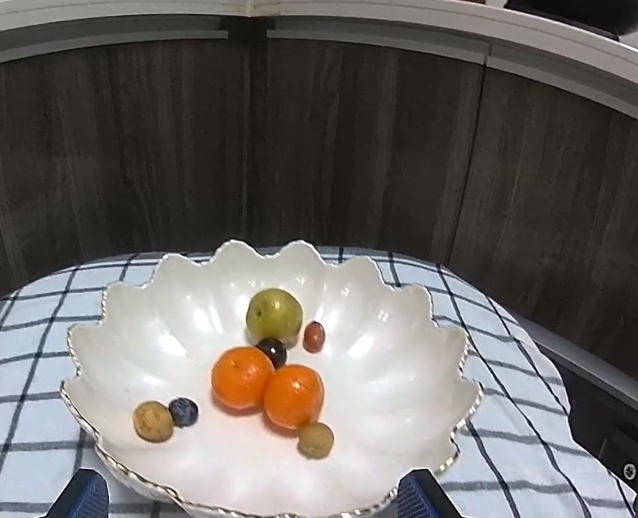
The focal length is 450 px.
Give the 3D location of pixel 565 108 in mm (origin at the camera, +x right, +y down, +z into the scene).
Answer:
(294, -193, 451)

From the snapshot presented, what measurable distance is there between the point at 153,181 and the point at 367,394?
0.466 m

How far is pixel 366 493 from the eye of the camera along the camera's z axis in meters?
0.241

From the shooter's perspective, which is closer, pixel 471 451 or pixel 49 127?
pixel 471 451

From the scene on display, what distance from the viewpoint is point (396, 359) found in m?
0.358

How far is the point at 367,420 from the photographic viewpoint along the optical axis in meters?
0.311

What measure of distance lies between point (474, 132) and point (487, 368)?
306mm

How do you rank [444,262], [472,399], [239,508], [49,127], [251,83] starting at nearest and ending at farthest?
[239,508] < [472,399] < [49,127] < [444,262] < [251,83]

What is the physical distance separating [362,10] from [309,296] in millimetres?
406

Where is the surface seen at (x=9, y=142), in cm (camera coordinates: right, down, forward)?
(-35.1, -16.0, 42.0)

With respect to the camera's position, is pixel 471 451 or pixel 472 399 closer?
pixel 472 399

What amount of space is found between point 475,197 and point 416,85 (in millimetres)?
167

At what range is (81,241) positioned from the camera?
551 mm

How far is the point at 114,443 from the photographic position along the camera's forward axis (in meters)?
0.229

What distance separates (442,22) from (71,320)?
1.784 ft

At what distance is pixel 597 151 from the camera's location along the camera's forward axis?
443 millimetres

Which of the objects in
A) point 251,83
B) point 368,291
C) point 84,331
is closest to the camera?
point 84,331

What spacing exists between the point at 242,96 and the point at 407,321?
1.721ft

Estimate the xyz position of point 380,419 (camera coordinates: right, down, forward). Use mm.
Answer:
(48, 117, 312)

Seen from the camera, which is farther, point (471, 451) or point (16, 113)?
point (16, 113)

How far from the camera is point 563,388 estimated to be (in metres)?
0.378

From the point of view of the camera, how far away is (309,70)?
642 mm

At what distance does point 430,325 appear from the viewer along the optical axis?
1.144 feet
